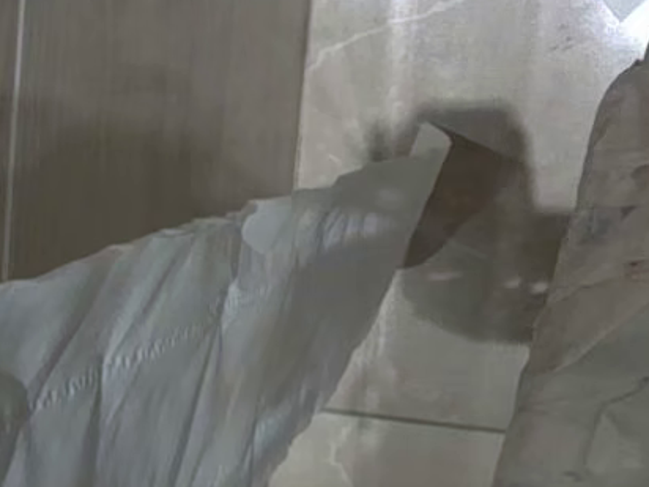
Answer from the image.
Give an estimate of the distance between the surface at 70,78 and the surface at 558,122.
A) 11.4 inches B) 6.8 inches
A)
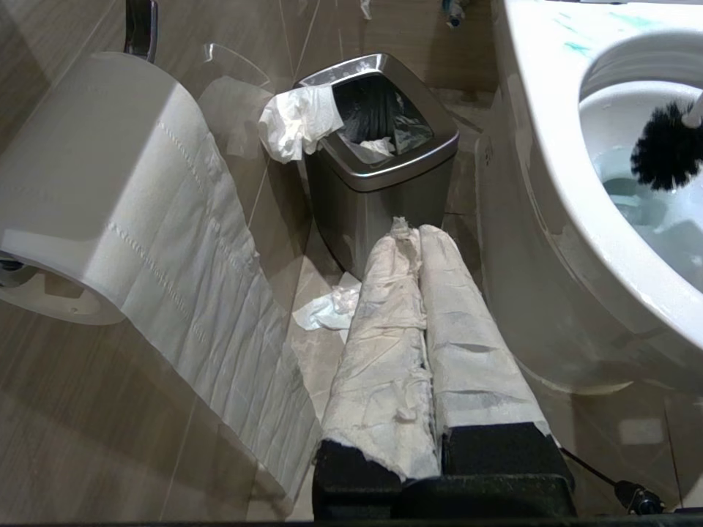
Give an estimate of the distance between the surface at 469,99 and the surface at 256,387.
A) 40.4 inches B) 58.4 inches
A)
